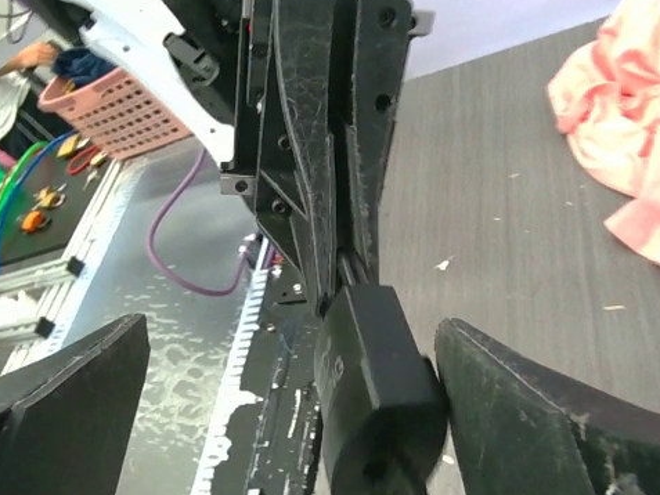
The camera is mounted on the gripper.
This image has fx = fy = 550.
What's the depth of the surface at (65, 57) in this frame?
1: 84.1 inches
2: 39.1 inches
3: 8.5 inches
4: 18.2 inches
2: 39.1 inches
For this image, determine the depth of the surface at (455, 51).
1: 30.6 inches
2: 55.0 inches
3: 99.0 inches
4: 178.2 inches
1: 30.6 inches
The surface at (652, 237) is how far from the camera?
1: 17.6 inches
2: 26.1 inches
1: 17.6 inches
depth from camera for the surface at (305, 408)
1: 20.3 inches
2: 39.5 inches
1: 20.3 inches
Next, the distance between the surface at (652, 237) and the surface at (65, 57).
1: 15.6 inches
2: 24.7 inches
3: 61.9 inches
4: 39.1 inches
4: 39.1 inches
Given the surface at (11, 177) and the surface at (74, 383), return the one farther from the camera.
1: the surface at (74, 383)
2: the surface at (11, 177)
2: the surface at (11, 177)
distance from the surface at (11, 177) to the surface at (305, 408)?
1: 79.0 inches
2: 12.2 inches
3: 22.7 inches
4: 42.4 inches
4: 42.4 inches
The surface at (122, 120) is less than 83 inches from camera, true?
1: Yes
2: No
1: Yes
